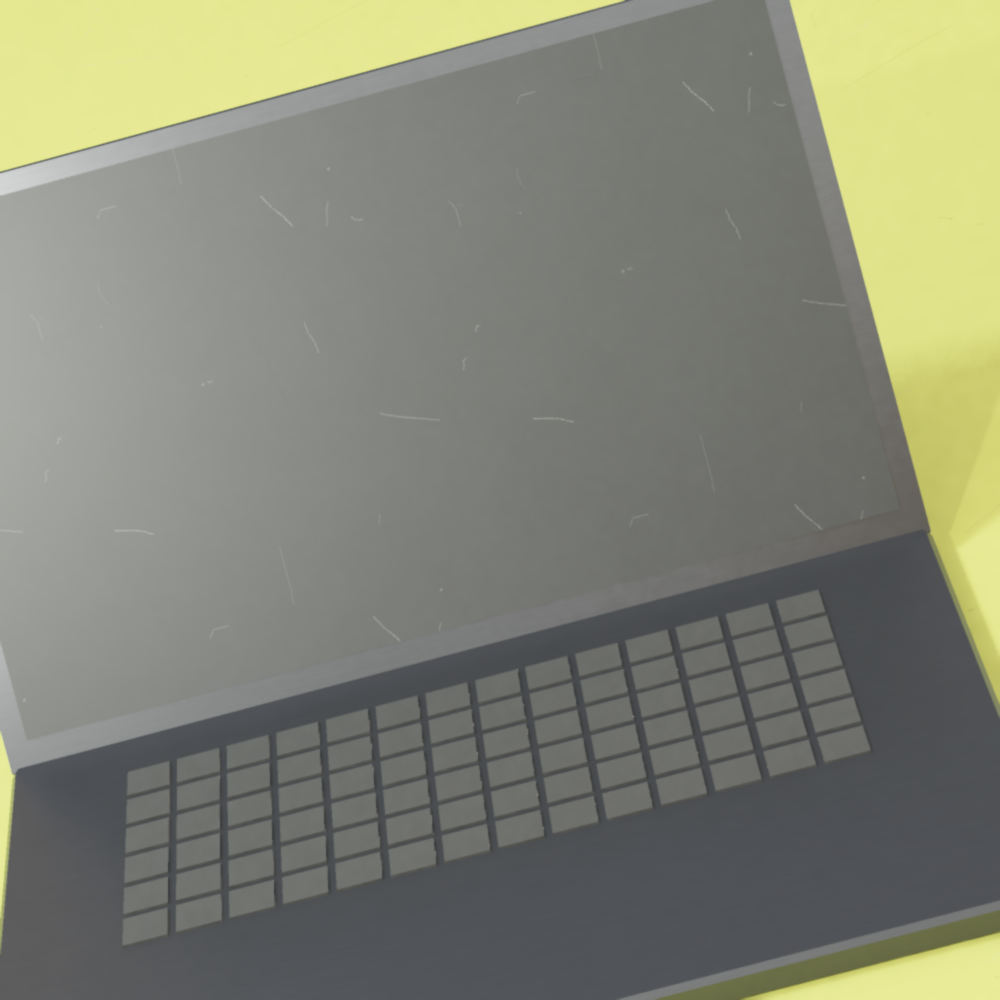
**Question:** Give me the range from the camera to pixel (39,751).
**Answer:** About 4.3 ft

**Question:** Camera distance of pixel (927,512)?
**Answer:** About 4.3 ft

**Question:** What depth would a depth sensor at the camera report for the laptop near (474,545)?
**Answer:** About 4.2 ft

**Question:** What's the depth of pixel (259,429) in this frame?
**Answer:** About 4.2 ft

